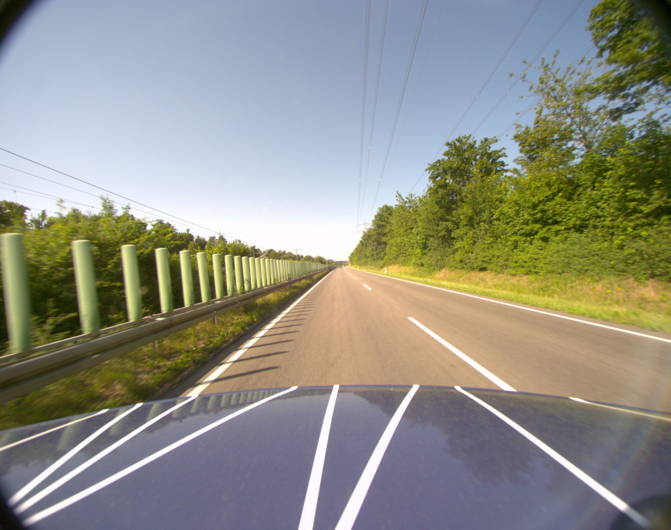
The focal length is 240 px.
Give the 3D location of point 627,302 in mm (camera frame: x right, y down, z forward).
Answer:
(8915, 1075, 7220)

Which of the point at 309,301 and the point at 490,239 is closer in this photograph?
the point at 309,301

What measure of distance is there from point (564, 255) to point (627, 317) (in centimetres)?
564

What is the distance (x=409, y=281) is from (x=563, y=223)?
10663 mm

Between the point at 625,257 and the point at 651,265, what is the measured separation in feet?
3.64

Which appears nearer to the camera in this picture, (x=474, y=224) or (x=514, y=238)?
(x=514, y=238)

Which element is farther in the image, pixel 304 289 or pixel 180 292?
pixel 304 289

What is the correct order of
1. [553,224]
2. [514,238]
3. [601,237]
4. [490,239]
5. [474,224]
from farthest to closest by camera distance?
1. [474,224]
2. [490,239]
3. [514,238]
4. [553,224]
5. [601,237]

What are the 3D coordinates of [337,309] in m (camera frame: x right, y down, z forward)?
(0.04, 1.59, 9.03)

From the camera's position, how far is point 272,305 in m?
9.50

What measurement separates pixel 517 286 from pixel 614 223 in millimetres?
4087

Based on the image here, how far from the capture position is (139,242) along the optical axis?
710 centimetres

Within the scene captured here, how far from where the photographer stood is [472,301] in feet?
31.3

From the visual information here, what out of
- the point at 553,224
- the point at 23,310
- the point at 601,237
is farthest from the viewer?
the point at 553,224

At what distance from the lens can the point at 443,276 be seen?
20.5 meters

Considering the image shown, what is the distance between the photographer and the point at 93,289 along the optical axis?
5342 mm

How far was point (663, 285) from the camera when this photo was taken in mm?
7067

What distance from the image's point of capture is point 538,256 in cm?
1184

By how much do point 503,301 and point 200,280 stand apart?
10.4 m

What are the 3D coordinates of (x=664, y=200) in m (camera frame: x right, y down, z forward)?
(9.97, -2.03, 7.16)

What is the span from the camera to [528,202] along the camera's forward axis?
11839mm

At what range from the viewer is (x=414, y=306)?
28.7ft

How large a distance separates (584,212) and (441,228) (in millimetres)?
11695
